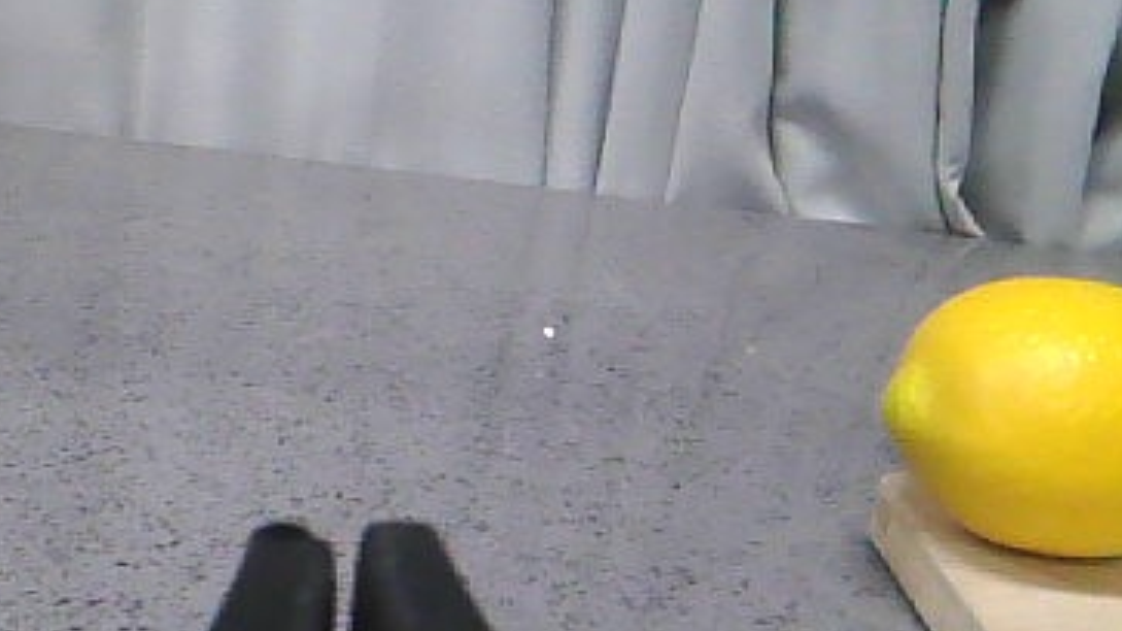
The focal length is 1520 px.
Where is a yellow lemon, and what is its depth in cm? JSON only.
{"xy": [1083, 422], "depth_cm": 32.9}
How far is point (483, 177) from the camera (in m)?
0.720
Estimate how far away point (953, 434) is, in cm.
34.1
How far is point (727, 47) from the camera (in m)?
0.690
